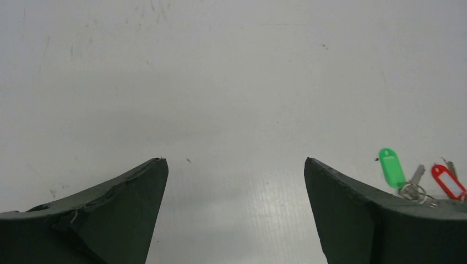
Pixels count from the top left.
Input: Estimate how far from the lens the small green plastic tag is. I need it in centimetres.
Output: The camera is 28.5 centimeters from the small green plastic tag.
Input: Give me the longest visible dimension of the small green plastic tag. I need it in centimetres.
Output: 5.0 centimeters or so.
